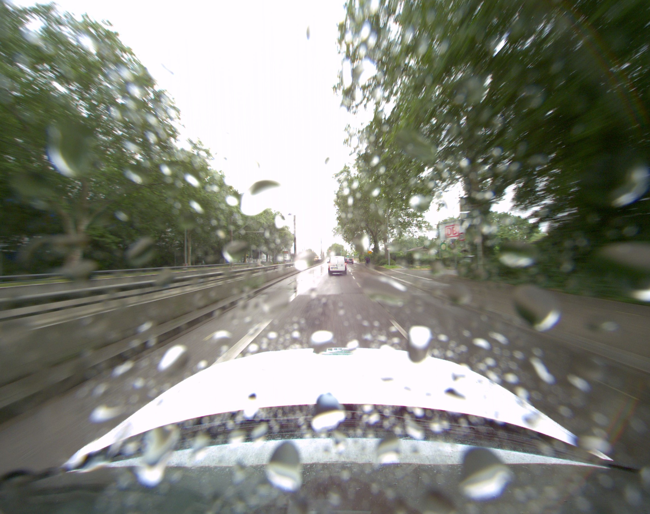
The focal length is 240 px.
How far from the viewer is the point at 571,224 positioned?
871cm

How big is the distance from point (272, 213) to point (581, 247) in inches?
2861

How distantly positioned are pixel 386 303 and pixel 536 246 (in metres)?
8.24

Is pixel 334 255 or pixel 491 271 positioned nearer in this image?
pixel 491 271

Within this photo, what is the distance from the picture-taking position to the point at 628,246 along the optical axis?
7311mm

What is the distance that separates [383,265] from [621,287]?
29.8 m

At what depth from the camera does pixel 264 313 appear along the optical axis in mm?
6824

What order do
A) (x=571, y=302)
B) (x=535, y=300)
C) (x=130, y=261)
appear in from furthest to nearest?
(x=130, y=261) → (x=535, y=300) → (x=571, y=302)

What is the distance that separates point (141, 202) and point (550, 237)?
50942 millimetres

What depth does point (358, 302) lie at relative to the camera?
27.6ft

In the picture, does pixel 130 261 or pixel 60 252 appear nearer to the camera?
pixel 60 252

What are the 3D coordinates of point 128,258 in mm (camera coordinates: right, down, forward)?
(-37271, 501, 44976)

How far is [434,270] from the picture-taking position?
962 inches

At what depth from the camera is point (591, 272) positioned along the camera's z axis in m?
8.57

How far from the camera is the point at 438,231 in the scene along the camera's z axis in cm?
3187

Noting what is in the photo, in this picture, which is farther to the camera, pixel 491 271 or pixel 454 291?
pixel 491 271

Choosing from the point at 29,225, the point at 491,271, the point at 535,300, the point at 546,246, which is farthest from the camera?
the point at 29,225

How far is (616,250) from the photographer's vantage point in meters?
7.61

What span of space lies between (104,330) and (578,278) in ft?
44.6

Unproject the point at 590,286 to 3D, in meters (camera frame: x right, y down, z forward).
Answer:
(8.91, 1.05, 8.31)

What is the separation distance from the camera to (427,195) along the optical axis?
40.7 feet

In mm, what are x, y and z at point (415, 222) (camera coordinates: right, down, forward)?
(15259, -5843, 43189)

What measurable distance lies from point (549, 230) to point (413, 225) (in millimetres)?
33467
